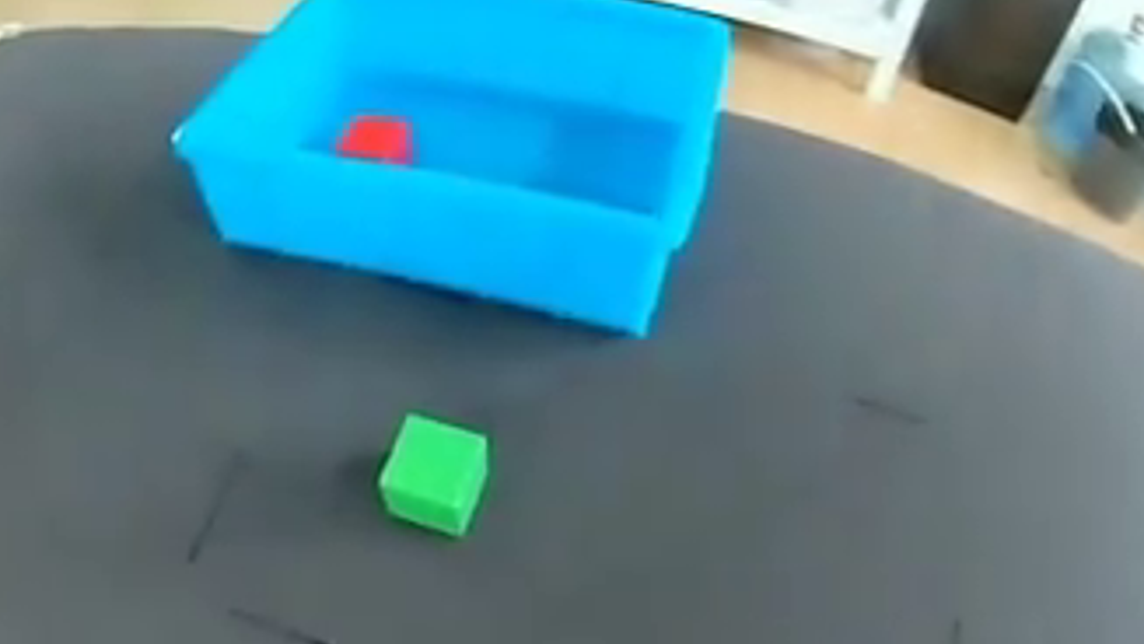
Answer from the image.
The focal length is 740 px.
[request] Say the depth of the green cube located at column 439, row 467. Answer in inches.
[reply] 10.1 inches.
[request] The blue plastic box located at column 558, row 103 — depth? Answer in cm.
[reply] 39.5 centimetres.
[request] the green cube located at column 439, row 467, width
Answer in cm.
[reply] 3.4 centimetres.
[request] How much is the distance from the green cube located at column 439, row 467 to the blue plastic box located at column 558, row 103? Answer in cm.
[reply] 24.5 centimetres.
